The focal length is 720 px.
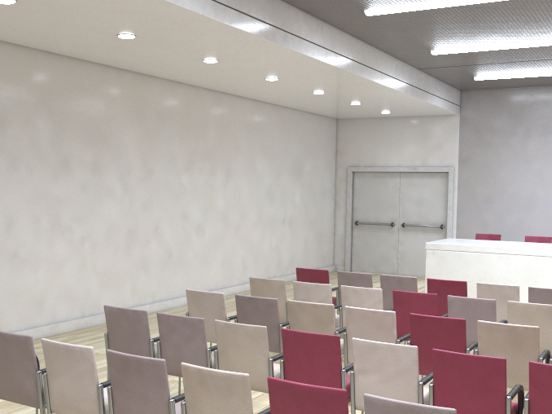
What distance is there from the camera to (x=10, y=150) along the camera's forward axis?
8.21 metres

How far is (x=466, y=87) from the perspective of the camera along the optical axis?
1504 cm

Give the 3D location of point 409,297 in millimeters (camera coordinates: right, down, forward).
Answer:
(1321, 901, 7264)

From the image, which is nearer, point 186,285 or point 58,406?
point 58,406

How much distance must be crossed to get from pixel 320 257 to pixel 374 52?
250 inches

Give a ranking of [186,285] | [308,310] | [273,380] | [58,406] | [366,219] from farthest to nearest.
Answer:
[366,219]
[186,285]
[308,310]
[58,406]
[273,380]

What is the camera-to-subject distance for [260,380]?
17.5 feet

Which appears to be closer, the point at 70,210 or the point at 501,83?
the point at 70,210

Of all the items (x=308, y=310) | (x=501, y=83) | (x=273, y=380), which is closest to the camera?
(x=273, y=380)

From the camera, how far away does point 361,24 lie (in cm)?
936

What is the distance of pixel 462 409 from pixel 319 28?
572cm

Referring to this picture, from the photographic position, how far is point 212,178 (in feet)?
39.7

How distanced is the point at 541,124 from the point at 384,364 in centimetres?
1128

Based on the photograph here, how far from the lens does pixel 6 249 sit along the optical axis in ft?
26.9

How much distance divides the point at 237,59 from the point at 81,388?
18.2 ft

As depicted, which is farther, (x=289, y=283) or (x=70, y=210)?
(x=289, y=283)

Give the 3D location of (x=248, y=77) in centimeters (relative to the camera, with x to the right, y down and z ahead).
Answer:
(-40, -189, 1063)

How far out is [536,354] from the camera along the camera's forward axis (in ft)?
18.4

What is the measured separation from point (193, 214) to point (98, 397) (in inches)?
288

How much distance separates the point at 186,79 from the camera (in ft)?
35.5

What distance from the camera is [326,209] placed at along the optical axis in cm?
1640

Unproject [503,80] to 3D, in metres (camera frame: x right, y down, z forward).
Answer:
(4.27, -2.38, 14.02)

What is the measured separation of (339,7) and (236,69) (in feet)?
6.35
